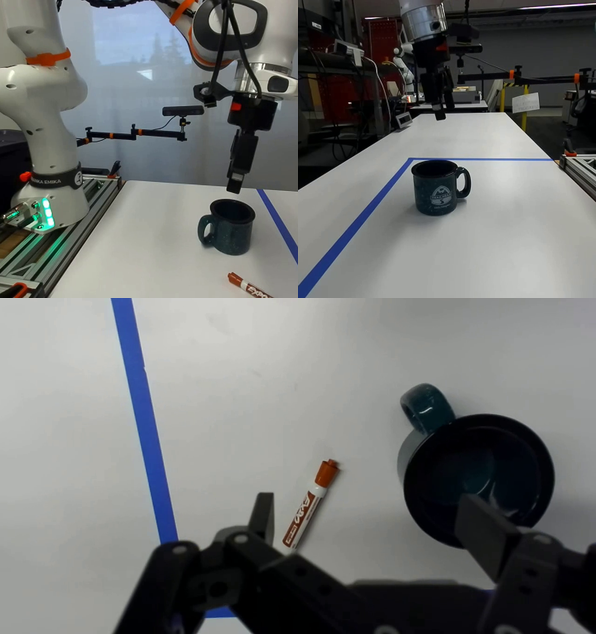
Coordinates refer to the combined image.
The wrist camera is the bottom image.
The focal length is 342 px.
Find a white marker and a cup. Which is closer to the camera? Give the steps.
White marker: at (307, 505), depth: about 35.6 cm
Cup: at (466, 457), depth: about 31.9 cm
Compare the depths: 31.9 < 35.6
Answer: cup
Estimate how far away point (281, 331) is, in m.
0.341
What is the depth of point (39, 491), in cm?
42.4
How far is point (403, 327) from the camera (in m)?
0.322
